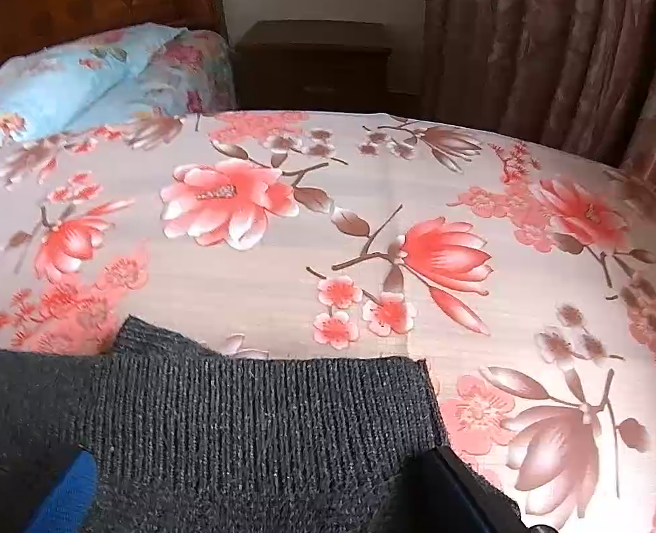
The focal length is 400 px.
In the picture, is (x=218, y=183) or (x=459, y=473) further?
(x=218, y=183)

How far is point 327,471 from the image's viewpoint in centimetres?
10.8

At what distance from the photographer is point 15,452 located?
0.317 feet

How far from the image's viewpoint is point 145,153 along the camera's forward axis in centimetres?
26.0

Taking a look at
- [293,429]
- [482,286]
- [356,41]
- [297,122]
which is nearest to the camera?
[293,429]

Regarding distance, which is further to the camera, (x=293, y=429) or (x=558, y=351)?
(x=558, y=351)

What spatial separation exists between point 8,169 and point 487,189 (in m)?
0.378

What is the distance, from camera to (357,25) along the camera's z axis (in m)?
1.336

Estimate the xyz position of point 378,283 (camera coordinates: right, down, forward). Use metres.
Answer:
(0.023, 0.007, 0.183)

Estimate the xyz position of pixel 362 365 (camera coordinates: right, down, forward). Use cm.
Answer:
(1.2, 3.3, 13.3)

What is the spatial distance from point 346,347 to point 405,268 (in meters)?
0.053

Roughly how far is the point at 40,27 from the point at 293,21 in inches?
41.57

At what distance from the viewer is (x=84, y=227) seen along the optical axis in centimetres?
20.7

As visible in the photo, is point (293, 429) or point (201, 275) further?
point (201, 275)

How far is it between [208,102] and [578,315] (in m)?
1.177

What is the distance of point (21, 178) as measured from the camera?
0.253 m

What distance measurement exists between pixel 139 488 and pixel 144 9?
1653mm

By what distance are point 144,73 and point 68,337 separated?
1.075m

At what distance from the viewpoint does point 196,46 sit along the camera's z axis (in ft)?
3.752

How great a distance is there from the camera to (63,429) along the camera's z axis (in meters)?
0.105

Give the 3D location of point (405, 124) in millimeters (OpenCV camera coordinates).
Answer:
(61, -108, 290)

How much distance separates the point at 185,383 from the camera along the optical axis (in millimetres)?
120

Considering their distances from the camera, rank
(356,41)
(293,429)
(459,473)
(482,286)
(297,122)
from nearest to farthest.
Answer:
(459,473) → (293,429) → (482,286) → (297,122) → (356,41)
